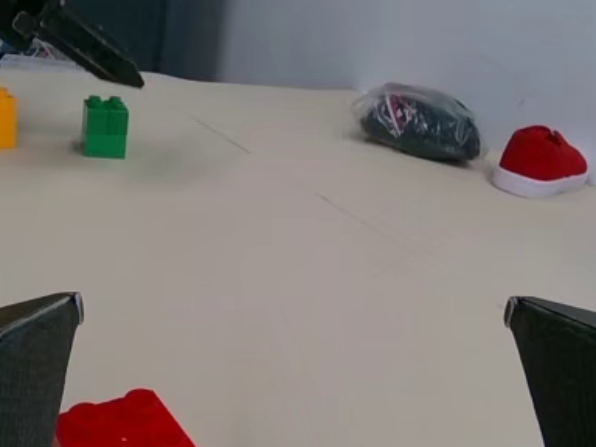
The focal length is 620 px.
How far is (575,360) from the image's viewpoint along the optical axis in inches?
3.25

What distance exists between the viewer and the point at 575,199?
65.3cm

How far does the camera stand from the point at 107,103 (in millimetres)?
447

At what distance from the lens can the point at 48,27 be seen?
0.381 metres

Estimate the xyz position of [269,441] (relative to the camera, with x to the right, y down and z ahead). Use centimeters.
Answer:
(-1.0, 7.5, 20.7)

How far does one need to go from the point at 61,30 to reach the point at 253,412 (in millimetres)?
285

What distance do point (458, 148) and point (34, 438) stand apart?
2.094 ft

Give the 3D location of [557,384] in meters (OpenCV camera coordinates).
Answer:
(0.036, 0.023, 0.086)

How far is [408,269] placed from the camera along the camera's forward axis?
0.379m

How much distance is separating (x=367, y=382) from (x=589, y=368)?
180mm

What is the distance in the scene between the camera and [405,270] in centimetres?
37.5

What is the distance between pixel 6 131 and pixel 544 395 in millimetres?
424

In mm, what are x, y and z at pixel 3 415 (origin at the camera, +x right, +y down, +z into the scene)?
(-34, 22, 68)

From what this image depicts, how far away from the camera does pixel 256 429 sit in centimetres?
21.2

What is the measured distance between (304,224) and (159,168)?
12.4 cm

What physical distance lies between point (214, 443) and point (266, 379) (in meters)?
0.044

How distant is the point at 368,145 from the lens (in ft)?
2.227

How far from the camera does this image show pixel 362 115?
699 mm
